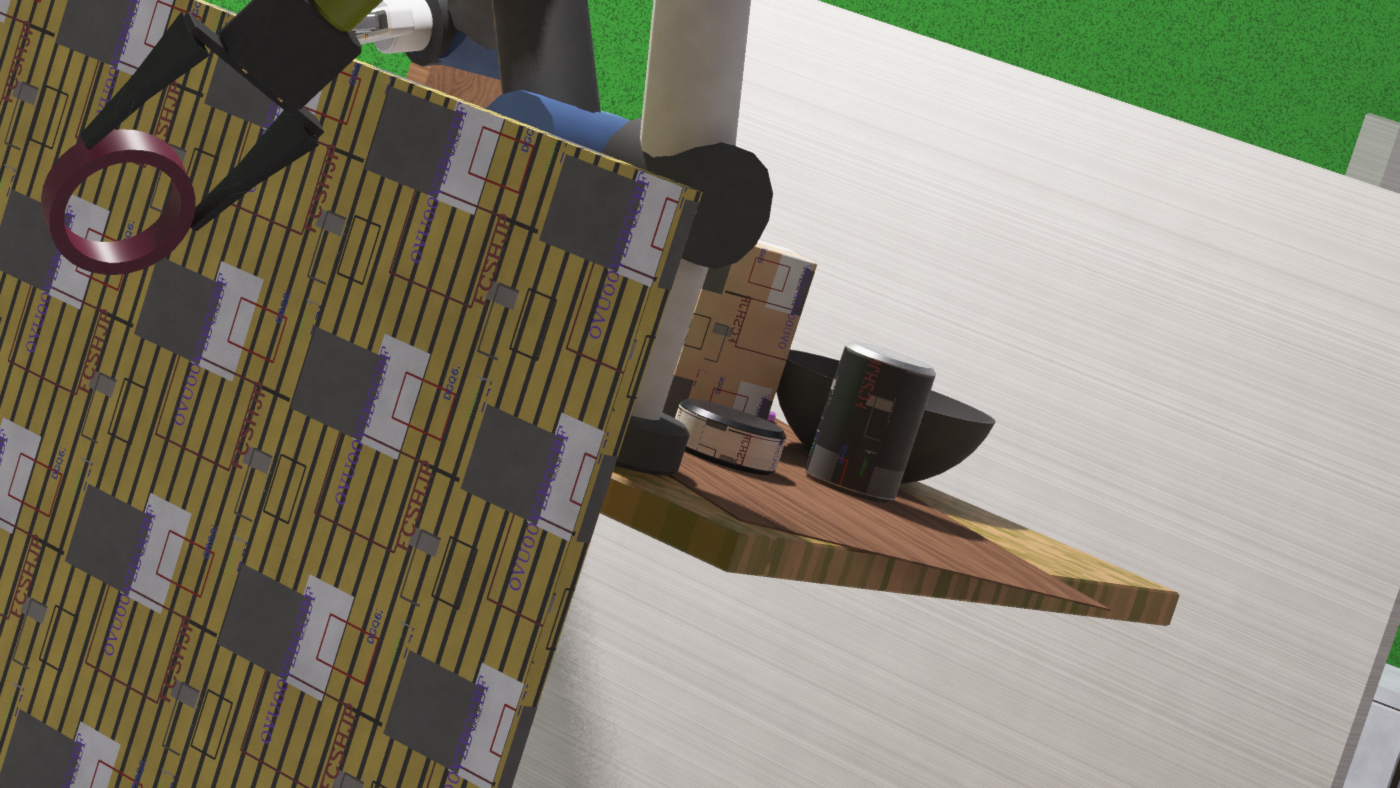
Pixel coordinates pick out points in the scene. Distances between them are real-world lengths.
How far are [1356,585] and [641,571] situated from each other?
2.598 feet

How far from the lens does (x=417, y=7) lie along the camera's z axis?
144.71 inches

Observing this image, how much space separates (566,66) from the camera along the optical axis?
3362 mm

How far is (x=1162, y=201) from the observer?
3538mm

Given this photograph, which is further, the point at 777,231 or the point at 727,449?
the point at 777,231

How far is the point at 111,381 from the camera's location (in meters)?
2.84

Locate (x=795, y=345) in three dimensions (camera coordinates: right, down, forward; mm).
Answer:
(91, -46, 3783)

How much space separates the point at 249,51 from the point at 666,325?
0.45 meters

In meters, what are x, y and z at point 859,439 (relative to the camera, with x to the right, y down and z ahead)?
(0.122, 0.035, 3.047)

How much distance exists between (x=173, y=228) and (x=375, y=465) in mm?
222

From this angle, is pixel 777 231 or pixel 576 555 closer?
pixel 576 555

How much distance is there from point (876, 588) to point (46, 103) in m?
0.71

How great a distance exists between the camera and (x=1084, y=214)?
141.32 inches

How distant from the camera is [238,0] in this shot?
5.67 m

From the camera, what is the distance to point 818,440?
3.07 meters

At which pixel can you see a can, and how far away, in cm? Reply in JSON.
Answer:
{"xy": [870, 422], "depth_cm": 304.5}

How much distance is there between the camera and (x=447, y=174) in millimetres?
2656

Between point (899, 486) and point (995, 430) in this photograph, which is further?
point (995, 430)
